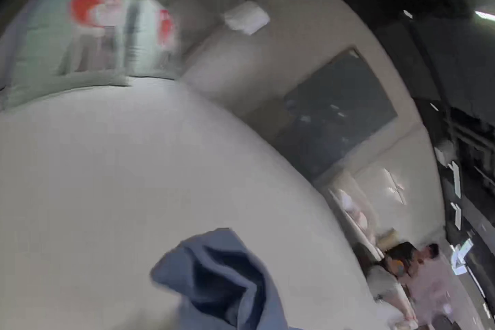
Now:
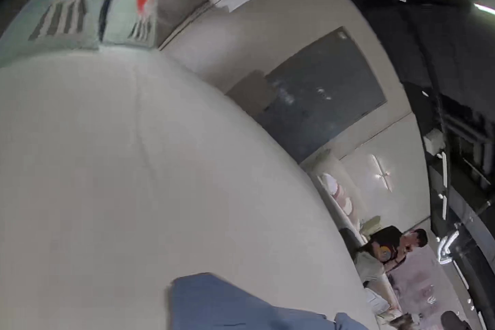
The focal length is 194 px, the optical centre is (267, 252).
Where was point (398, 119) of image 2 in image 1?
[409, 132]
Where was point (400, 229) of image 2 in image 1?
[413, 243]
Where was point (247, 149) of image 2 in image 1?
[265, 183]
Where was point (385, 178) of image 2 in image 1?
[399, 192]
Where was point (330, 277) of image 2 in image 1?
[339, 299]
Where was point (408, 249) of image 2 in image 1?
[420, 262]
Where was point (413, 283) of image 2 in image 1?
[429, 294]
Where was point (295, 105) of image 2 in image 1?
[310, 125]
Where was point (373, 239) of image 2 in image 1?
[387, 254]
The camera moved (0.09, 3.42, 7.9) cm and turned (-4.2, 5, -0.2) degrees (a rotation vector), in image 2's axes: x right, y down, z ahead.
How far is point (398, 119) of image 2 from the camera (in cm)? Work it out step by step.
Match in image 1: (409, 132)
Lens distortion: too large to triangulate
Depth by eye ≈ 236.6 cm
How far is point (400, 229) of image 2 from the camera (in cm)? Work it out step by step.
Match in image 1: (413, 243)
Lens distortion: too large to triangulate
Depth by eye ≈ 480.3 cm
